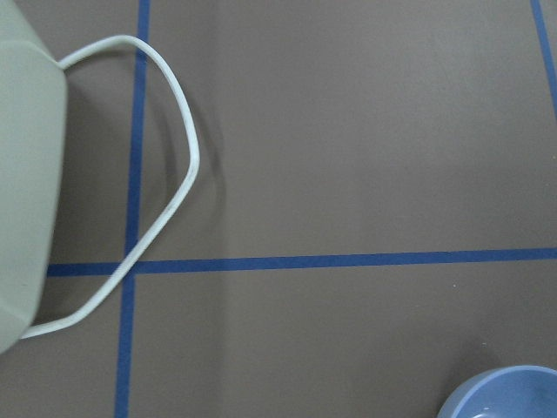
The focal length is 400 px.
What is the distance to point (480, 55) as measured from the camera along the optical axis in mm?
398

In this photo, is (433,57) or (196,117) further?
(433,57)

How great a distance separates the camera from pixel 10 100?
0.244 m

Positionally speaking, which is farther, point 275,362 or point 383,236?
point 383,236

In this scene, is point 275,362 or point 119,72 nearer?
point 275,362

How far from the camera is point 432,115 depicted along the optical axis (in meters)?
0.379

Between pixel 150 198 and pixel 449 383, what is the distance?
28.8cm

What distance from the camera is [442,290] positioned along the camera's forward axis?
34.4 cm

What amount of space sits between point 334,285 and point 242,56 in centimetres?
22.3

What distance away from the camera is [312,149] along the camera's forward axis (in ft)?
1.182

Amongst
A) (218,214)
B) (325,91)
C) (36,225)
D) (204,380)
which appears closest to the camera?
(36,225)

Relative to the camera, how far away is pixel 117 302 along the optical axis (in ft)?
1.038

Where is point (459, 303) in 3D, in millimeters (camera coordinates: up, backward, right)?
(-79, -342, 153)

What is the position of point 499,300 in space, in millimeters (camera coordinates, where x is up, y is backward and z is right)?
(-77, -346, 189)

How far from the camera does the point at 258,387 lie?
12.34 inches

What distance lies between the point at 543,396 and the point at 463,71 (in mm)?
293

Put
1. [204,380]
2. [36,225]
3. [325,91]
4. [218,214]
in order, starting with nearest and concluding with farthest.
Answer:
[36,225] < [204,380] < [218,214] < [325,91]

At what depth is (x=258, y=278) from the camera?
332 millimetres

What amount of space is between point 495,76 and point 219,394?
0.385m

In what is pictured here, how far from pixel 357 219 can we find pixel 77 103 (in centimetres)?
26.2

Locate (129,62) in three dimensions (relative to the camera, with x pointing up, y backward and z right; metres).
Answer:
(0.133, -0.362, -0.134)

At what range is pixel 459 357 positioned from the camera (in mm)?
333

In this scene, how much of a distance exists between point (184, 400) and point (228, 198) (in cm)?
16.1
